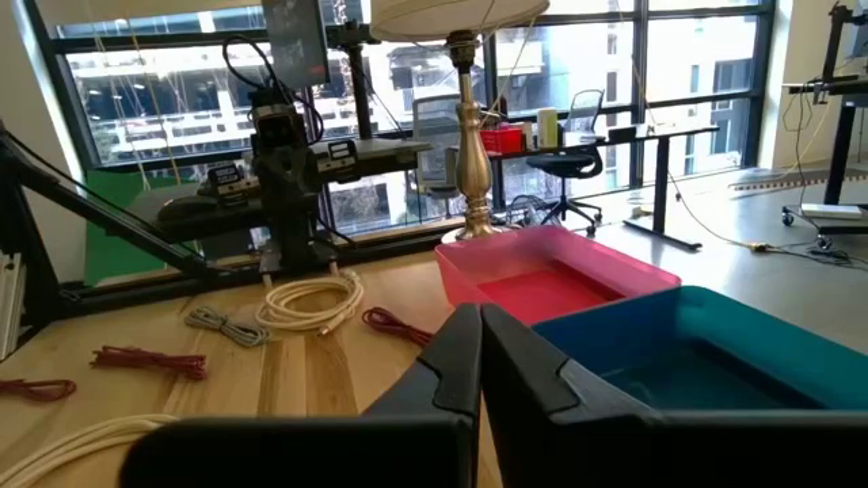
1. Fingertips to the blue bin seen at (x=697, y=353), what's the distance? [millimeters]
378 mm
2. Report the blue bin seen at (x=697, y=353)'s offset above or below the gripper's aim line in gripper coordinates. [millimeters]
180 mm down
